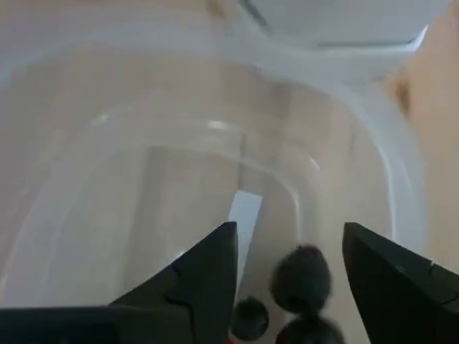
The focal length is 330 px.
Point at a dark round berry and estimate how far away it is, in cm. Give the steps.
Pixel: (250, 322)
Edge pixels: (249, 297), (249, 341)
Apparent span = 341 − 297 = 44 px
Physical span ≈ 1.6 cm
Depth = focal length × physical span ÷ apparent span = 330 × 1.6 ÷ 44 = 12.0 cm
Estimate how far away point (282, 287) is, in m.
0.124
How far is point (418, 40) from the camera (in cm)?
15.9
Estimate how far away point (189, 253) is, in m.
0.080
